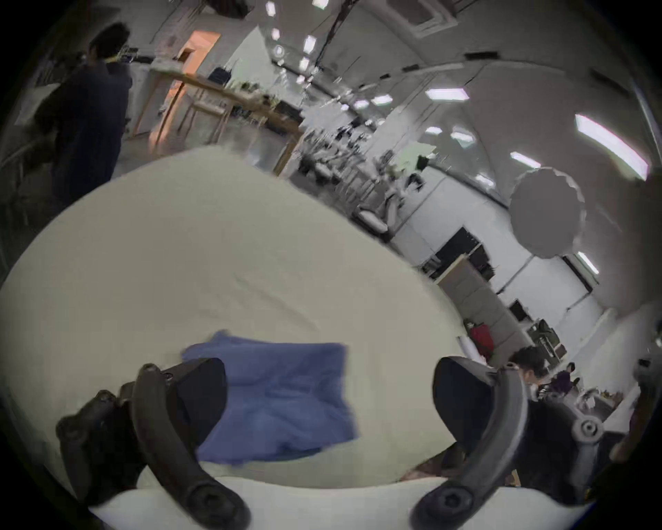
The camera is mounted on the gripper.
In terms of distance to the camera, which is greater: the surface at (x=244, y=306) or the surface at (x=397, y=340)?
surface at (x=397, y=340)
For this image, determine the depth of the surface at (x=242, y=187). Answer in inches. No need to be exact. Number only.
24
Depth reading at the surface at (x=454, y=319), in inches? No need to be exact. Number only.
45
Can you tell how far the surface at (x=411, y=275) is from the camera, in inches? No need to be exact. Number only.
49
